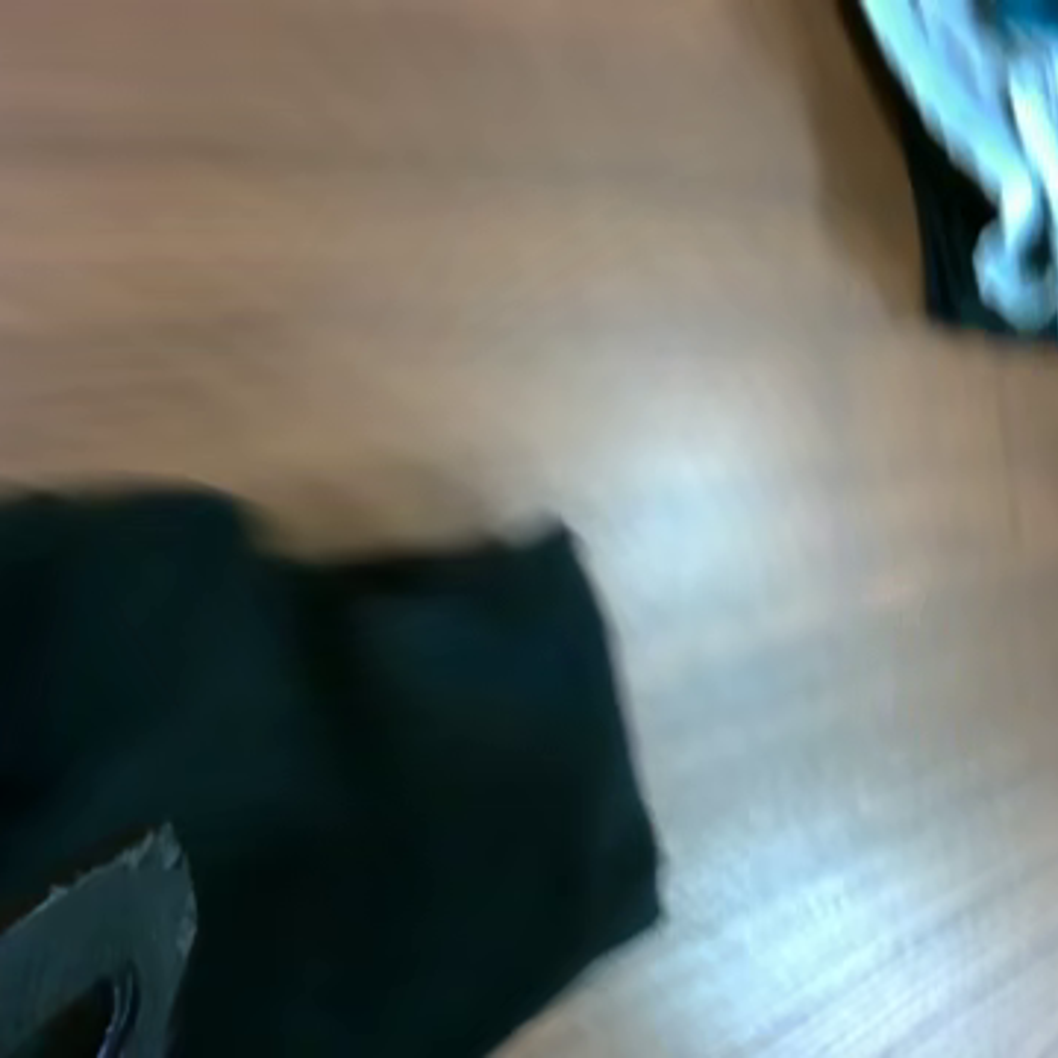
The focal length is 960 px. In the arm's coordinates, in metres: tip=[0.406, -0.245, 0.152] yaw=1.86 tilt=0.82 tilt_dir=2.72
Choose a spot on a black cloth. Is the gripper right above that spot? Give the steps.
Black cloth: pixel (39, 674)
Spot straight below the gripper: (283, 745)
Offset right in the picture ≈ -0.048 m
Offset up in the picture ≈ 0.015 m
Picture right, in the arm's axes = (cos(yaw), sin(yaw)) = (cos(1.86), sin(1.86)) = (-0.285, 0.958)
Picture up, in the arm's axes = (-sin(yaw), cos(yaw)) = (-0.958, -0.285)
Move = offset right × picture right + offset up × picture up = -0.048 × (-0.285, 0.958) + 0.015 × (-0.958, -0.285) = (-0.001, -0.050) m
Target = tip + move = (0.406, -0.245) + (-0.001, -0.050) = (0.405, -0.295) m
Distance to move = √((-0.001)² + (-0.050)²) = 0.050 m
Lined up (within 0.02 m)? 0.050 ≥ 0.02, so no
